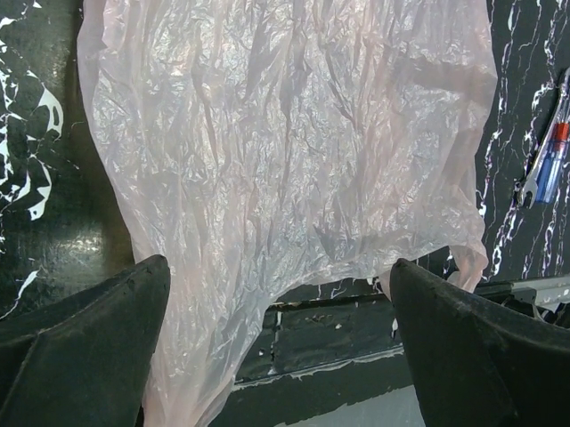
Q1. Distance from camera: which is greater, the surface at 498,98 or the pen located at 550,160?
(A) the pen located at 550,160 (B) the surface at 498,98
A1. (A) the pen located at 550,160

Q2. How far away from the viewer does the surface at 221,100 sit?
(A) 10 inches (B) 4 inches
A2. (A) 10 inches

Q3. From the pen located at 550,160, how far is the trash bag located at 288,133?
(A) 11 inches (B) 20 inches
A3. (B) 20 inches

